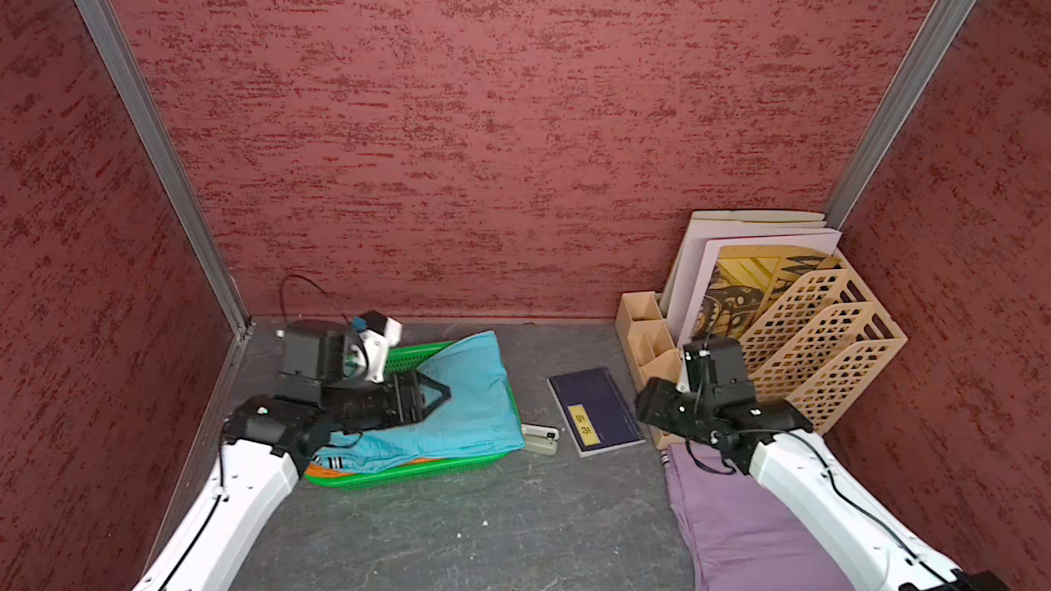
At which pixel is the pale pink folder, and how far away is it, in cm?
(711, 232), 99.4 cm
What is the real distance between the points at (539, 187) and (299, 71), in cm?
43.5
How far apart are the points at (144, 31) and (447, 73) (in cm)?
44.6
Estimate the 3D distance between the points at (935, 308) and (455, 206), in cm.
78.5
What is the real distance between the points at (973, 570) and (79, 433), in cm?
124.9
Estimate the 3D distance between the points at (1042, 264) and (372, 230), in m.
0.993
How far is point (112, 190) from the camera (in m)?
0.840
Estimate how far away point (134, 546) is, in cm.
89.9
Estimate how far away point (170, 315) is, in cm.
100.3
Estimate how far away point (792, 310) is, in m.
1.006
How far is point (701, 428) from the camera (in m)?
0.676
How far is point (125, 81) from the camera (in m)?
0.847
